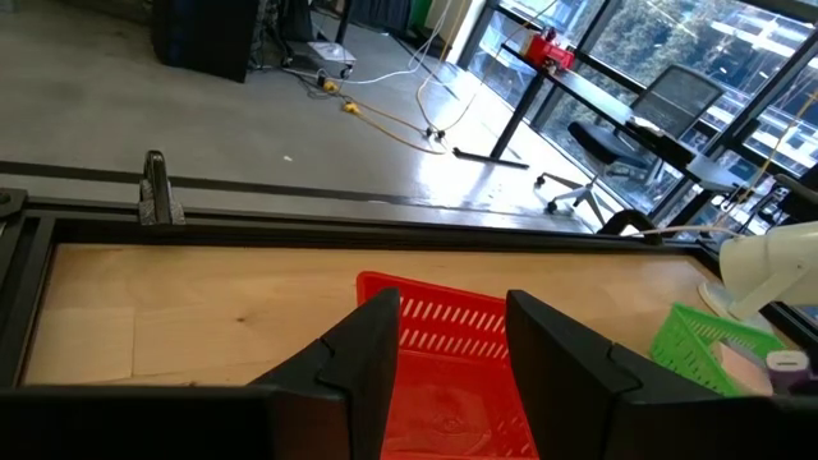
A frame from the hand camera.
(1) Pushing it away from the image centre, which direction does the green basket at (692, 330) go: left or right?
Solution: right
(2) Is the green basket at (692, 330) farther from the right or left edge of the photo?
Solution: left
